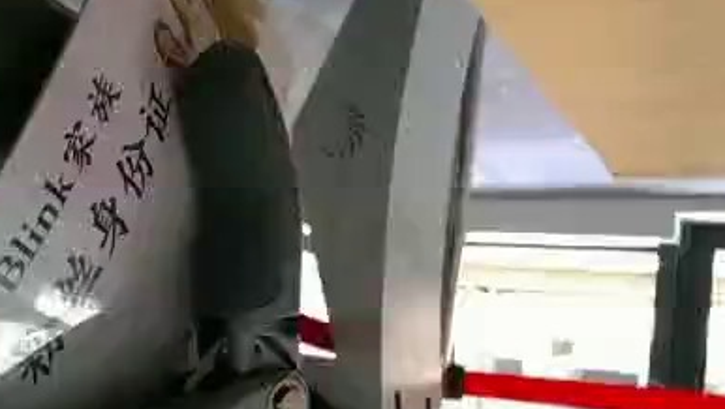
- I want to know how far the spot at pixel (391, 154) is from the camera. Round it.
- It's about 48 inches away.
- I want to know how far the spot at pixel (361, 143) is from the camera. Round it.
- It's about 48 inches away.
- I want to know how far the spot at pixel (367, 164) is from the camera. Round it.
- It's about 48 inches away.
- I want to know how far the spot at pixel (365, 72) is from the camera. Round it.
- It's about 50 inches away.
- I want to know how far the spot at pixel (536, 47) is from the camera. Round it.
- It's about 15 inches away.
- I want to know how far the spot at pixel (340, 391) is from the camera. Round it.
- It's about 45 inches away.
